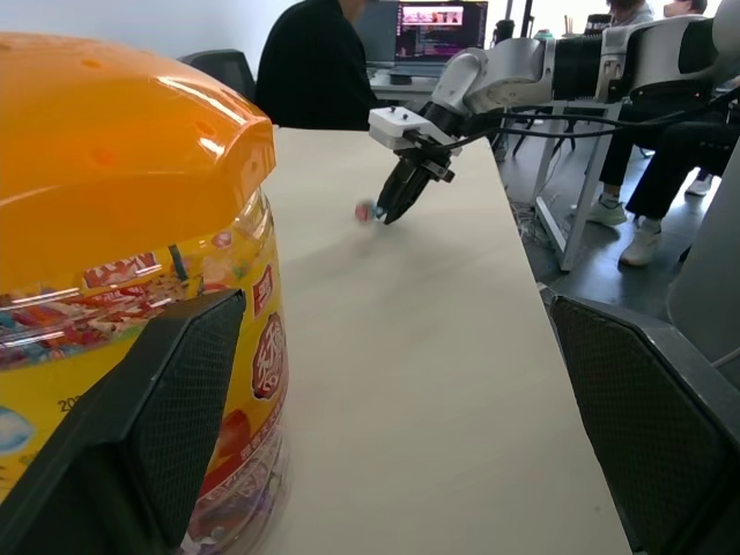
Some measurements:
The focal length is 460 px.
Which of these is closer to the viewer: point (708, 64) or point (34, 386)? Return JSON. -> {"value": "point (34, 386)"}
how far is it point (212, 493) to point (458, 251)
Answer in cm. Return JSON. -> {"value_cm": 35.1}
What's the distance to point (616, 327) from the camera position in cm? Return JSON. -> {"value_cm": 7.8}
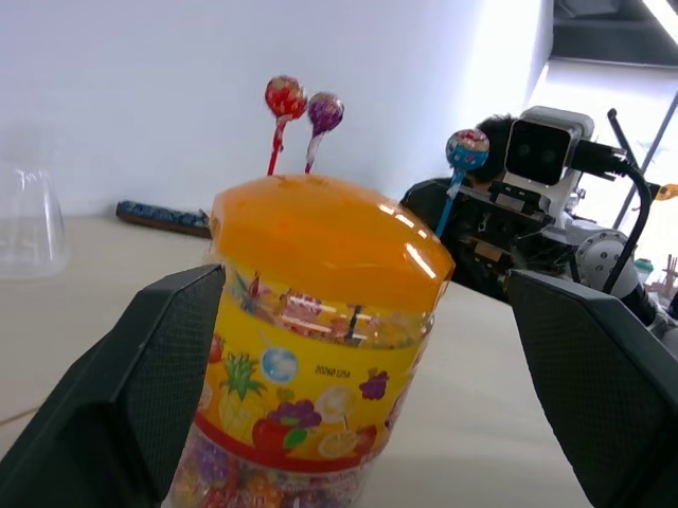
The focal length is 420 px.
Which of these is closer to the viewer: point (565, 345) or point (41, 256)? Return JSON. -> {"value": "point (565, 345)"}
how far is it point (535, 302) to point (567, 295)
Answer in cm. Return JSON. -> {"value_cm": 1.1}
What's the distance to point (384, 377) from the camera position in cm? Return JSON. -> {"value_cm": 18.0}
